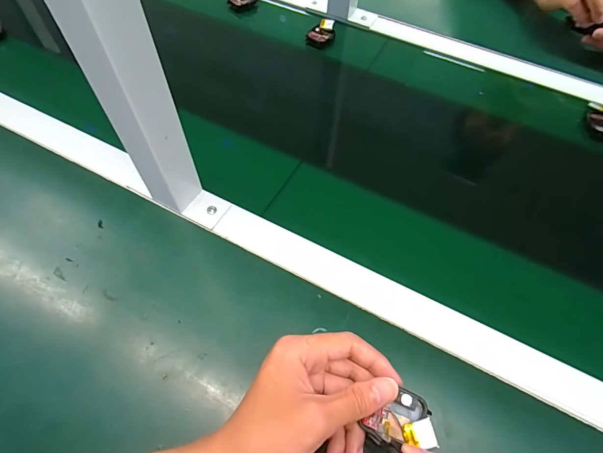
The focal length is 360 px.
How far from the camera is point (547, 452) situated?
0.961 ft

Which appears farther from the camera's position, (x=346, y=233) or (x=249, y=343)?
(x=346, y=233)

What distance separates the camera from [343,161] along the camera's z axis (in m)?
0.952

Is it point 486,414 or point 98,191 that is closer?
point 486,414

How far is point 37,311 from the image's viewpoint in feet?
1.111

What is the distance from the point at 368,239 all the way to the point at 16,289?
1.196ft

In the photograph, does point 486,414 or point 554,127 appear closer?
point 486,414

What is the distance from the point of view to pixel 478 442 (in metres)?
0.295

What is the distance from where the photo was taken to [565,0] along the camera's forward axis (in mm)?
532

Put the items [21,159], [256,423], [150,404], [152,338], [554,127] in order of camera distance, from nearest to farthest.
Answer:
1. [256,423]
2. [150,404]
3. [152,338]
4. [21,159]
5. [554,127]

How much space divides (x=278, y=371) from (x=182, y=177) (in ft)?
0.705

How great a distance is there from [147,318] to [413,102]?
77.7cm

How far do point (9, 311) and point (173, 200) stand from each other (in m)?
0.181

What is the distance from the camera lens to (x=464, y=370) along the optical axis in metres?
0.322

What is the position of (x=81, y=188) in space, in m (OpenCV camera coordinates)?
(-0.249, -0.043, 0.411)

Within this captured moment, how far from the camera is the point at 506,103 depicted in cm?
68.8

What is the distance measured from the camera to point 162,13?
0.512m

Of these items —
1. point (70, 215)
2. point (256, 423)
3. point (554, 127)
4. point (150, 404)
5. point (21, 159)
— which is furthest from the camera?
point (554, 127)

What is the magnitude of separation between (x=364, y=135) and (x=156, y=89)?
704 mm

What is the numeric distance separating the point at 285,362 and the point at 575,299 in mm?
308

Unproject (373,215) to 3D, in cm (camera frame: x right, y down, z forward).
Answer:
(8.6, -1.3, 43.1)

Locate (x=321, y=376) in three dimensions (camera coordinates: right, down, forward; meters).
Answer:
(0.015, 0.116, 0.279)

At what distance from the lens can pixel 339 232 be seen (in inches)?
16.89
